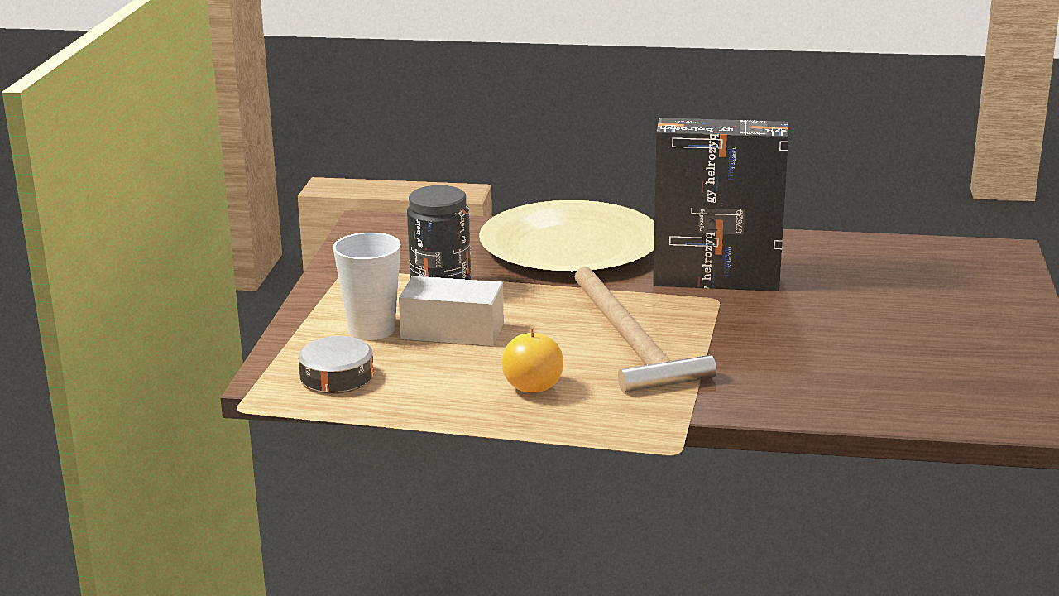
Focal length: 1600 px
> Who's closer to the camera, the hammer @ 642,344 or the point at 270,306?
From the camera's viewpoint, the closer of the hammer @ 642,344 and the point at 270,306 is the hammer @ 642,344.
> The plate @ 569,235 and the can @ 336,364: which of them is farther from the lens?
Comparing how far the plate @ 569,235 and the can @ 336,364 are from the camera, the farther is the plate.
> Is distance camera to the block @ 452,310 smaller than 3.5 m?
Yes.
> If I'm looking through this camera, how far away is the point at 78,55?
From where the picture was taken, the point at 78,55 is about 1.82 m away.
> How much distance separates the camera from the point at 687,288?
From the viewpoint of this photo, the point at 687,288 is 2.07 m away.
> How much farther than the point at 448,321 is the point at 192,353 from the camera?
With the point at 448,321 set to zero depth, the point at 192,353 sits at 0.33 m.
